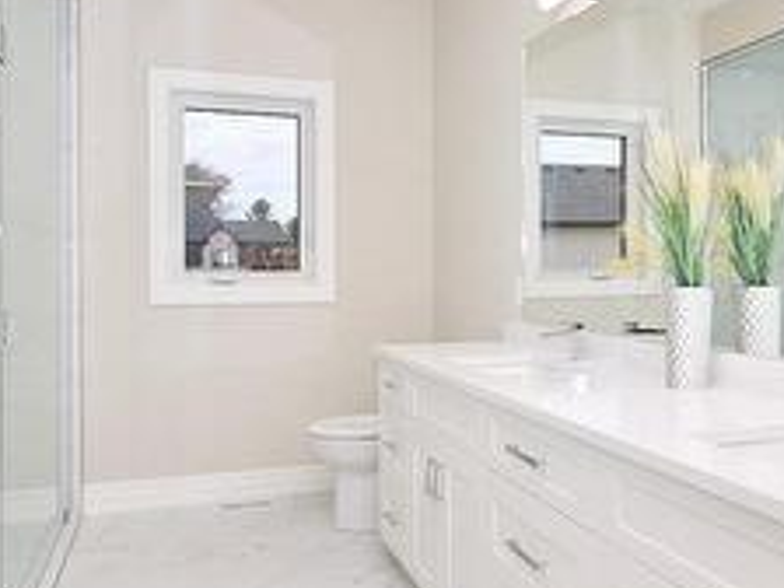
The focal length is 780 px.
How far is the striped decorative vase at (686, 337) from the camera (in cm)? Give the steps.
Edges: (690, 285), (687, 388)
Physical size ≈ 24.7 cm
Apparent size = √((690 - 687)² + (388 - 285)²) = 103 px
Distance = focal length · physical size / apparent size = 780 · 24.7 / 103 = 187.0 cm
